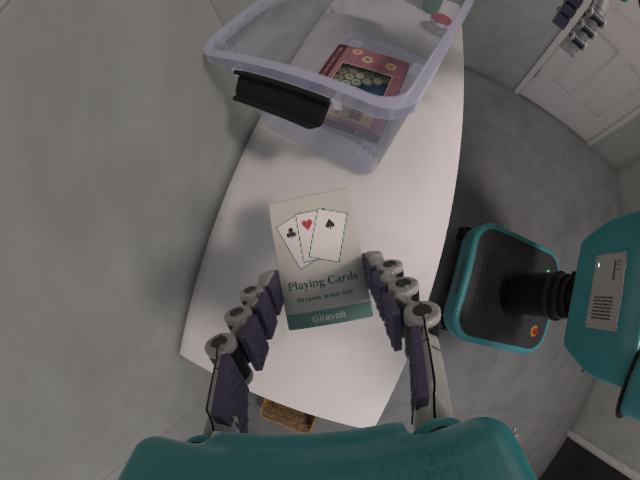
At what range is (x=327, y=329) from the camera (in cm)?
39.6

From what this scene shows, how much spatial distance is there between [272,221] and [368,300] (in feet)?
0.28

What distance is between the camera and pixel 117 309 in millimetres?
241

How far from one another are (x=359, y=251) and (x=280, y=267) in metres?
0.05

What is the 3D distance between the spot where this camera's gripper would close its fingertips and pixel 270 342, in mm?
309

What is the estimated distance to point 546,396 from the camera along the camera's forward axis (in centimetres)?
82.3

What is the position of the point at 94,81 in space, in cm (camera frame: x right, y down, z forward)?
(-21.2, -14.9, 12.3)

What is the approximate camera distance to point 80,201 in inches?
6.29

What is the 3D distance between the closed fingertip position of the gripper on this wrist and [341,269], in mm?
19

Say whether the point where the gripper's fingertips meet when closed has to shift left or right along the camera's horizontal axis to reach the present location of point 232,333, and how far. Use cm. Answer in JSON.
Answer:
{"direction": "left", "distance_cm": 4.1}

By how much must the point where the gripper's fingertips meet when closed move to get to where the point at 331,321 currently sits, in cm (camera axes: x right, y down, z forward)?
(0.6, 2.3, 0.6)

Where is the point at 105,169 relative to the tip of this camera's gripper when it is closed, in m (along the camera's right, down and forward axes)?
(-0.230, -0.105, 0.034)

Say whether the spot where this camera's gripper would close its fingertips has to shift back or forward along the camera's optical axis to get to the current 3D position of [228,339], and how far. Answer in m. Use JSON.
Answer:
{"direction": "back", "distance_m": 0.054}

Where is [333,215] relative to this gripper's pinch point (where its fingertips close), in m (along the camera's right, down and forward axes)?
(0.008, -0.046, 0.016)

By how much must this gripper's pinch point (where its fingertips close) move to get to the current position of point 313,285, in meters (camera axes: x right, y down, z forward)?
(-0.006, 0.000, 0.011)

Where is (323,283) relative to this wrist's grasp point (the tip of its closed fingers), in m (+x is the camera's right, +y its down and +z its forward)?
(0.001, -0.002, 0.010)

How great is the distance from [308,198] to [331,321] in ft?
0.28

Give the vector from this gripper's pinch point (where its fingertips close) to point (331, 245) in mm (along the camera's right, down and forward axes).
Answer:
(6, -26, 13)

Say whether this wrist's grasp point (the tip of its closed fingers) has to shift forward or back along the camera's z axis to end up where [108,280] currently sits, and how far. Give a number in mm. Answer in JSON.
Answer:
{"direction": "forward", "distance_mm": 74}

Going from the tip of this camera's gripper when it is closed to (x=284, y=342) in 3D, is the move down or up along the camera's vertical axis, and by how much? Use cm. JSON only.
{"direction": "down", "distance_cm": 15.0}
